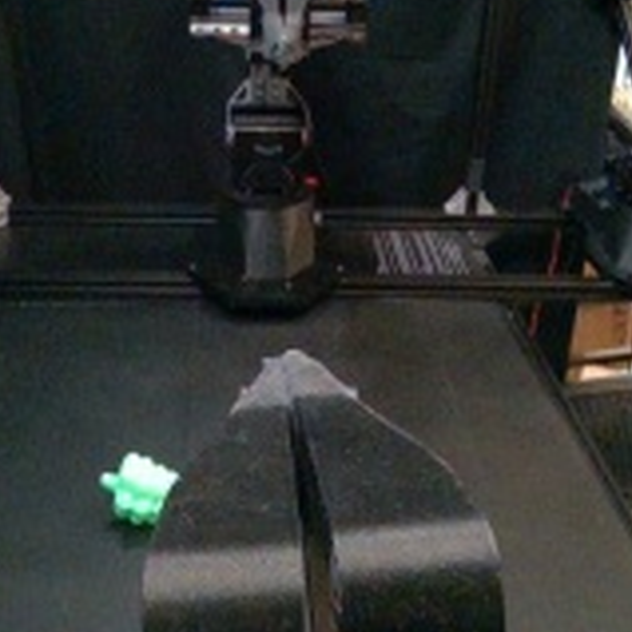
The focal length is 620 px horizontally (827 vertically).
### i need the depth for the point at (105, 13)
About 94.3cm.

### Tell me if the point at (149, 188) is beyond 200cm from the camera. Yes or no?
No.

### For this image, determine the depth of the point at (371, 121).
About 103.8cm.

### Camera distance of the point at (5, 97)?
About 96.3cm.

